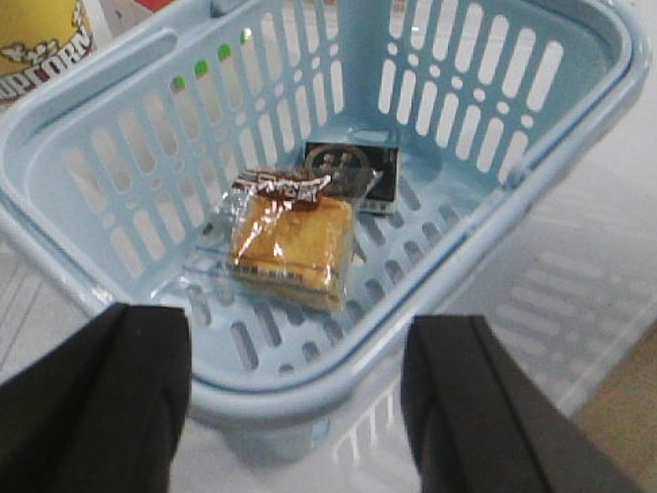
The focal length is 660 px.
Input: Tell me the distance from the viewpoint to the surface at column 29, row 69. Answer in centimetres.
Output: Around 47.4 centimetres.
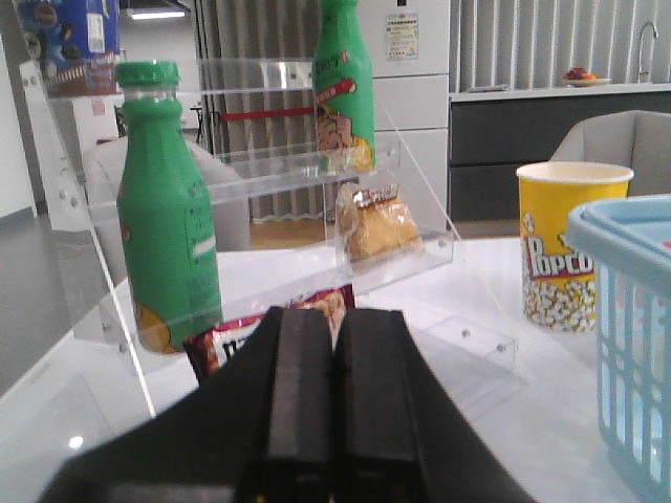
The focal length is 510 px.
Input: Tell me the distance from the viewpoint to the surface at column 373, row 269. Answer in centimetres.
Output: Around 49.6 centimetres.
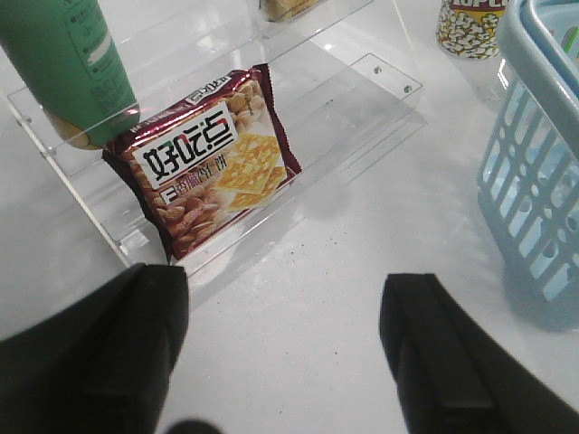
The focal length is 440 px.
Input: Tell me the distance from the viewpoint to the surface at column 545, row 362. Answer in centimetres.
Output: Around 34.3 centimetres.
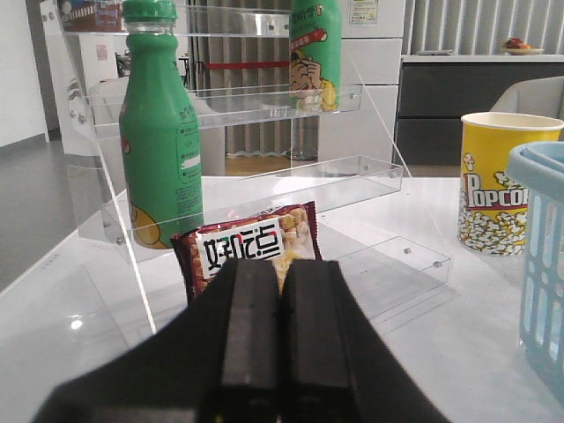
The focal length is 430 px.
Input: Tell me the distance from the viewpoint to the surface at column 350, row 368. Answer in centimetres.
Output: Around 7.4 centimetres.
